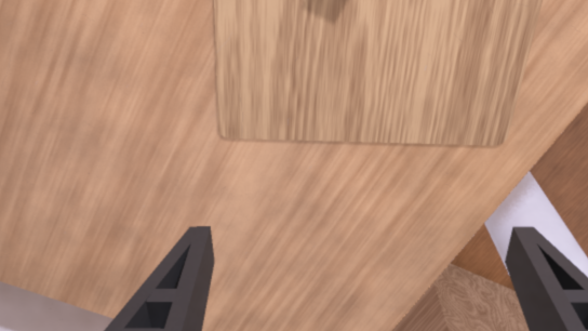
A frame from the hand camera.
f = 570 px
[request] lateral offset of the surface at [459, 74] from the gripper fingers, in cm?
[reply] For the surface at [459, 74]: 9.6 cm to the right.
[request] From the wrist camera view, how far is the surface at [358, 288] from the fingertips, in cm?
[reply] Estimated at 41.3 cm.
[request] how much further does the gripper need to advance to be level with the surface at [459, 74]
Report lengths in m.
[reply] 0.286 m more.
